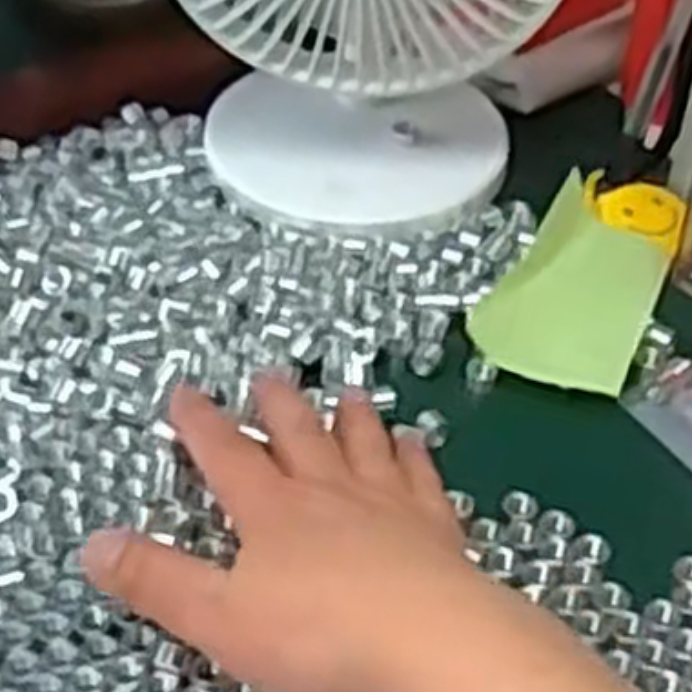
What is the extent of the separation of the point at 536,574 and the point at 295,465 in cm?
8.6

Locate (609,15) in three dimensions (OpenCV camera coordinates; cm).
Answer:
(12.7, -16.0, 67.6)

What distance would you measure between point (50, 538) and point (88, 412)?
55mm

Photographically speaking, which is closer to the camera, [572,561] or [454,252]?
[572,561]

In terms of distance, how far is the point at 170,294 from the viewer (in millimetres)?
527

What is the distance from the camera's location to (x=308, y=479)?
42.7 cm

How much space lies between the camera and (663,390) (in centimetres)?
51.8

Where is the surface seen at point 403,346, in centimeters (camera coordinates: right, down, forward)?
(2.2, 0.0, 52.8)

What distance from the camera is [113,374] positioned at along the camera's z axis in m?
0.50

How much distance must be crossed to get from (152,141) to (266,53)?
0.267 ft

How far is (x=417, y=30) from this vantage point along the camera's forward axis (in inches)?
21.44

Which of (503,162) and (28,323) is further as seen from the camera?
(503,162)

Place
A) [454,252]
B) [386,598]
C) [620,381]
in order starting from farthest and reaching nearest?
[454,252], [620,381], [386,598]

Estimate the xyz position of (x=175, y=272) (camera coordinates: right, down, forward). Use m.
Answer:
(-0.066, -0.029, 0.533)

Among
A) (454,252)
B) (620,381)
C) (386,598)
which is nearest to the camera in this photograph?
(386,598)

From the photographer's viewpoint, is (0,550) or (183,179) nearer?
(0,550)

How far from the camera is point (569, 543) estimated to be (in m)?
0.46

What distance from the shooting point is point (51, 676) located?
1.358ft

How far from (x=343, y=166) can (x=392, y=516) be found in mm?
237

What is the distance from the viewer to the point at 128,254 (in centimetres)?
53.8

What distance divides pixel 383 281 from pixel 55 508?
0.17 m

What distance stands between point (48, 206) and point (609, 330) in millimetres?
227

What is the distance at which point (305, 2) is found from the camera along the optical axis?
543 millimetres
